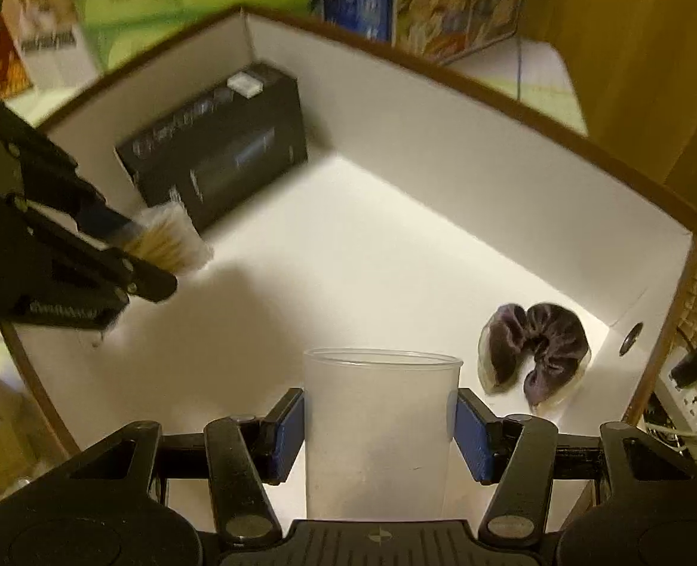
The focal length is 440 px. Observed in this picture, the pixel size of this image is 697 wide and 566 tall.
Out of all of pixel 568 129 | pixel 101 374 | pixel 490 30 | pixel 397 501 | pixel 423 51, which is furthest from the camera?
pixel 490 30

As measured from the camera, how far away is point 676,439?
0.456 meters

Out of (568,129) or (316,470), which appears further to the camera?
(568,129)

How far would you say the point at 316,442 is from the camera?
12.6cm

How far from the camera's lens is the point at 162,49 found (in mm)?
262

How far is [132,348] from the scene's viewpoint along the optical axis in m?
0.263

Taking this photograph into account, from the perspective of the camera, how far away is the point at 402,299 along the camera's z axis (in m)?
0.275

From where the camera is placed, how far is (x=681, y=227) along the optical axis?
0.547ft

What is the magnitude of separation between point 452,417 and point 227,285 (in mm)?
197

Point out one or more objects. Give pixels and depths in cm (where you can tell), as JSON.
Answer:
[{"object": "purple scrunchie", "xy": [536, 350], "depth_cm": 22.2}, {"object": "clear plastic cup", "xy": [378, 428]}]

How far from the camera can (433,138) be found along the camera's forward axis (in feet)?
0.840

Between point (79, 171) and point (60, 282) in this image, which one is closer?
point (60, 282)

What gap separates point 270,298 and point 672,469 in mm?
245

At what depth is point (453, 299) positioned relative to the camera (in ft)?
0.894

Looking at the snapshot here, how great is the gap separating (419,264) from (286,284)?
87 mm

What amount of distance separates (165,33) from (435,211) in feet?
1.090

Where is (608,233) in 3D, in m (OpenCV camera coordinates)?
(0.136, -0.027, 0.205)

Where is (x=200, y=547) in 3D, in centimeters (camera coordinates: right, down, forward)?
(-2.1, 3.6, 5.1)
